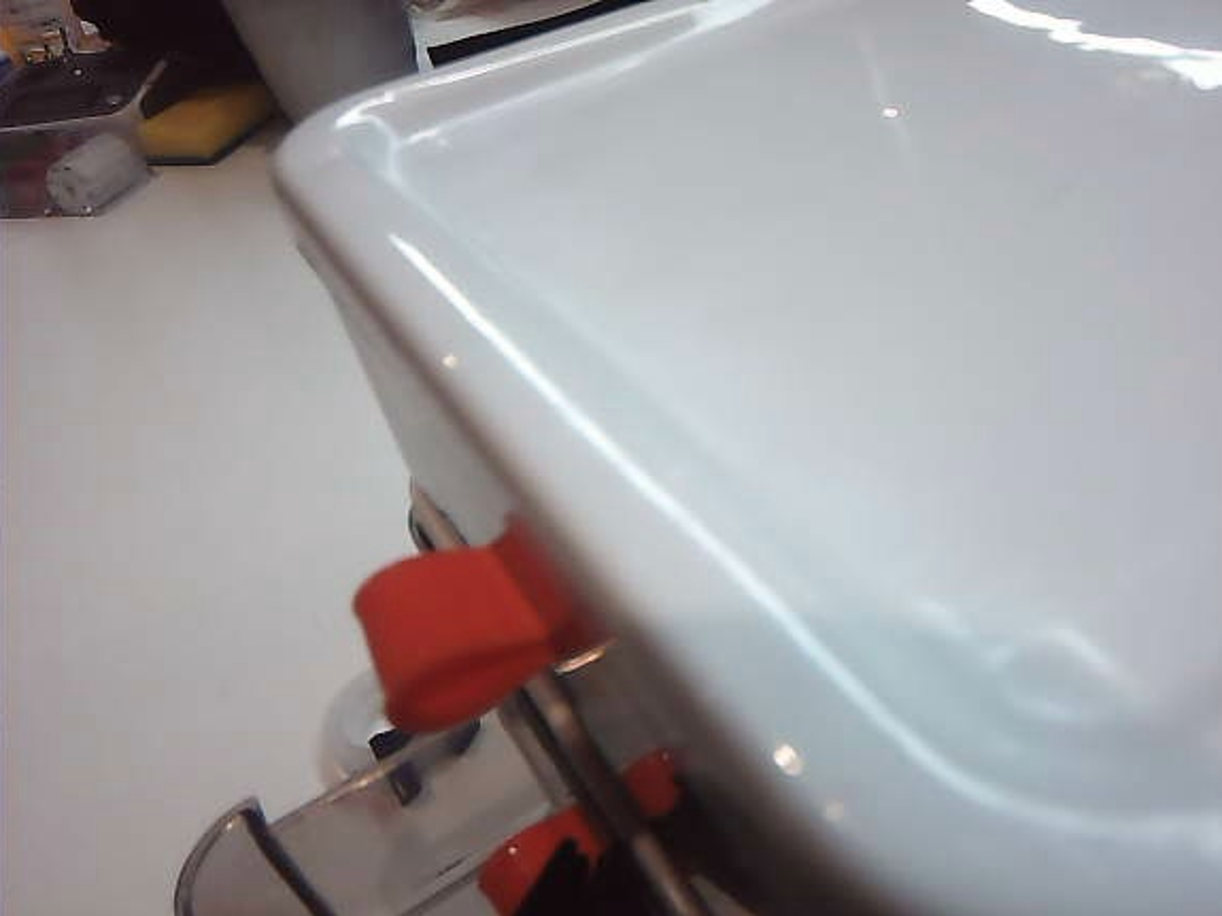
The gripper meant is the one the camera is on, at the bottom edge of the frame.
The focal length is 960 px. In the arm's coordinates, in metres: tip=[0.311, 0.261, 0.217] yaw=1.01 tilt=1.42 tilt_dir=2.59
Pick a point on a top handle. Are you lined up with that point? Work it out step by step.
Top handle: pixel (451, 617)
Going straight down, the gripper lands: below the image
Error right in the image ≈ -0.011 m
Error up in the image ≈ 0.011 m
Image right, in the arm's axes = (cos(yaw), sin(yaw)) = (cos(1.01), sin(1.01)) = (0.532, 0.847)
Image up, in the arm's axes = (-sin(yaw), cos(yaw)) = (-0.847, 0.532)
Move = error right * image right + error up * image up = -0.011 * (0.532, 0.847) + 0.011 * (-0.847, 0.532) = (-0.015, -0.003) m
Target = tip + move = (0.311, 0.261) + (-0.015, -0.003) = (0.296, 0.258) m
Distance to move = sqrt((-0.015)^2 + (-0.003)^2) = 0.015 m
Lined up (within 0.02 m)? 0.015 < 0.02, so yes
